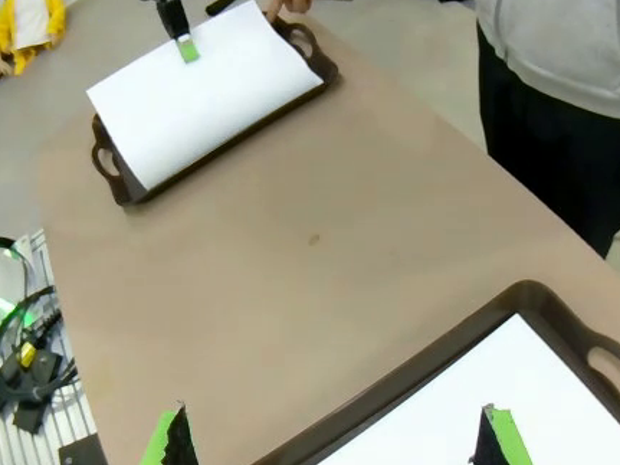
Estimate the camera's range to the flat sheet at 446,454. Reply in plain English.
From the lens, the flat sheet at 446,454 is about 17.7 inches away.

How far away does pixel 207,81 sit from the point where this was shot? Reply in plain English.
Pixel 207,81 has a depth from the camera of 30.3 inches.

quick q: pixel 315,95 under 20 inches from the cam? Yes or no?
no

Give the depth of pixel 52,416 relative to the camera. Reply in plain English.
The scene depth at pixel 52,416 is 30.2 inches.

